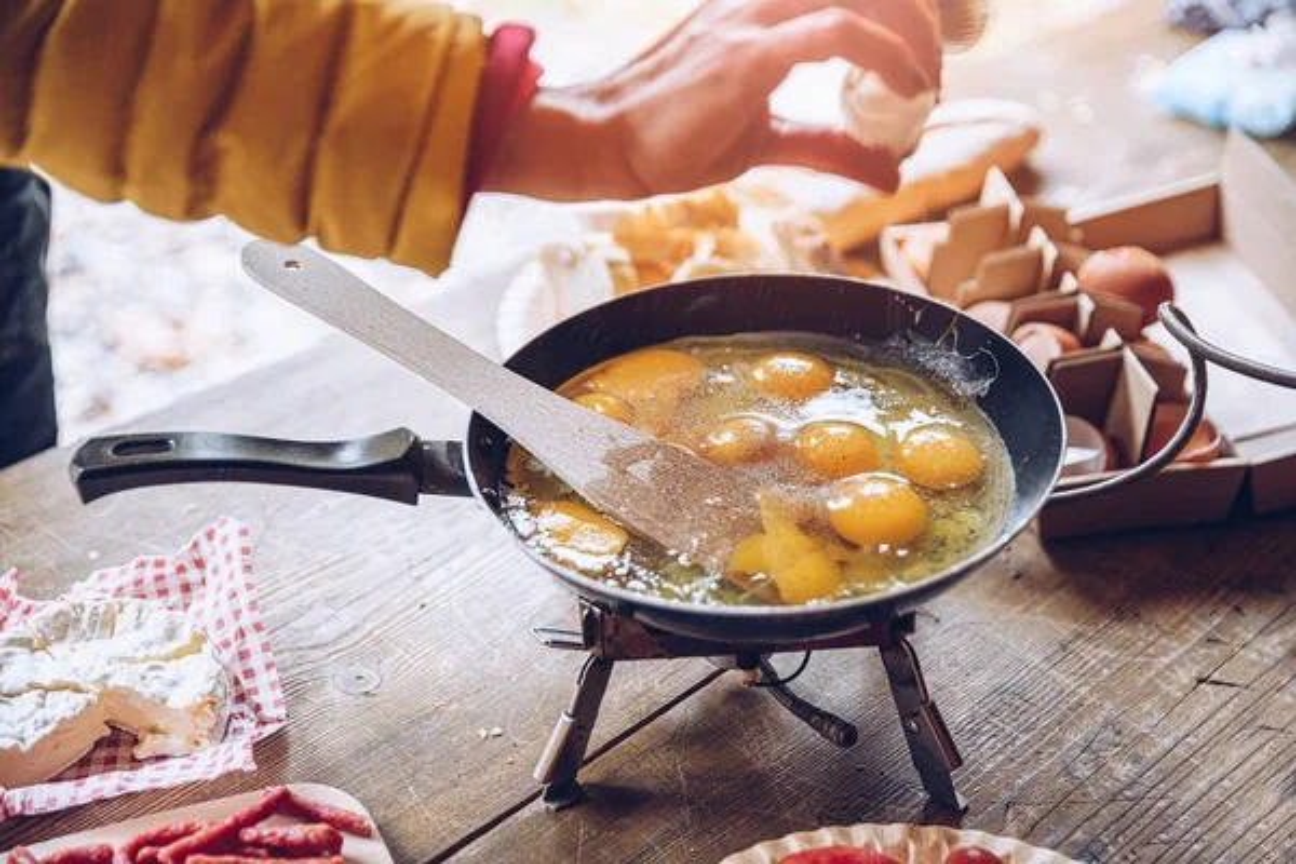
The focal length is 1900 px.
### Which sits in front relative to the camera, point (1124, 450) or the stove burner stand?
The stove burner stand.

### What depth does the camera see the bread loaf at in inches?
44.8 inches.

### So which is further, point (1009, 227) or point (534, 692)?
Point (1009, 227).

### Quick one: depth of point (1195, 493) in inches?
36.5 inches.

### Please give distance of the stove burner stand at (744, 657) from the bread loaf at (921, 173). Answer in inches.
16.6 inches.

